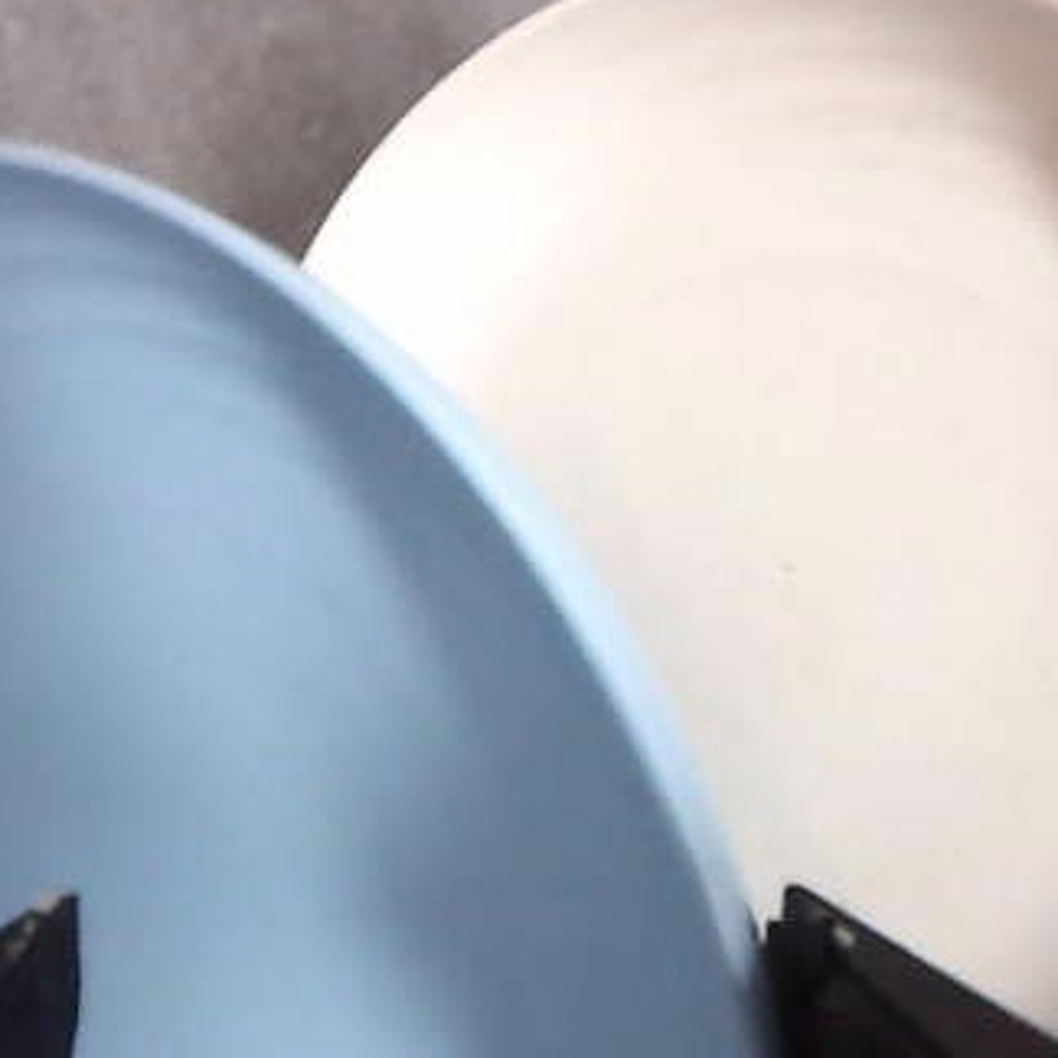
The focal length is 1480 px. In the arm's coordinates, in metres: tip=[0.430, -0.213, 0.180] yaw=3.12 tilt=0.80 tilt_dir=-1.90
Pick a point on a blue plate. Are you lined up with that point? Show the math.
Blue plate: at (181, 840)
Where the gripper would land if lowered vertically: (295, 1029)
Offset right in the picture ~ -0.015 m
Offset up in the picture ~ 0.023 m
Picture right, in the arm's axes = (cos(yaw), sin(yaw)) = (cos(3.12), sin(3.12)) = (-1.000, 0.022)
Picture up, in the arm's axes = (-sin(yaw), cos(yaw)) = (-0.022, -1.000)
Move = offset right * picture right + offset up * picture up = -0.015 * (-1.000, 0.022) + 0.023 * (-0.022, -1.000) = (0.014, -0.023) m
New position = tip + move = (0.430, -0.213) + (0.014, -0.023) = (0.444, -0.236) m
Length of the move = sqrt(0.014**2 + (-0.023)**2) = 0.027 m
Lined up (within 0.02 m)? 0.027 >= 0.02, so no
